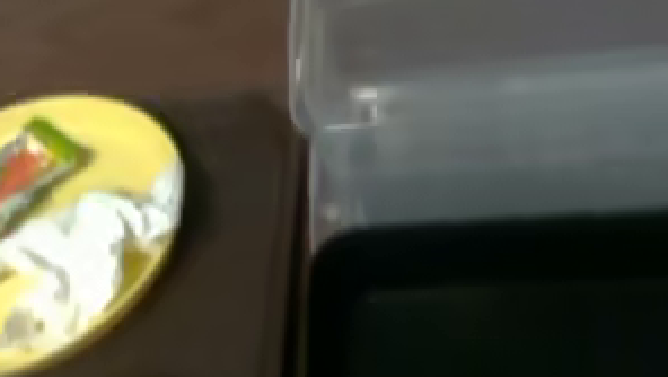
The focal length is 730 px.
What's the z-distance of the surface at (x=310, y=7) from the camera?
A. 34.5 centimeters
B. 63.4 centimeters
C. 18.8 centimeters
A
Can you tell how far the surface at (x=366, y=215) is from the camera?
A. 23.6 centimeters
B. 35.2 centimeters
B
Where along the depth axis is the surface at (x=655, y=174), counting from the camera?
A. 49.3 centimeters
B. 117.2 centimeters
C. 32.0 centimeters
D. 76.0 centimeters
C
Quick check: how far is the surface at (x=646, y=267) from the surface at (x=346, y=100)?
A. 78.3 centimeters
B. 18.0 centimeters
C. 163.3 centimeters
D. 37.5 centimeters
B
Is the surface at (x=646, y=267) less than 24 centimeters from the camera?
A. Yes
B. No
B
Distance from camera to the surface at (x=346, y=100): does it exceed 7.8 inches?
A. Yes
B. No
A
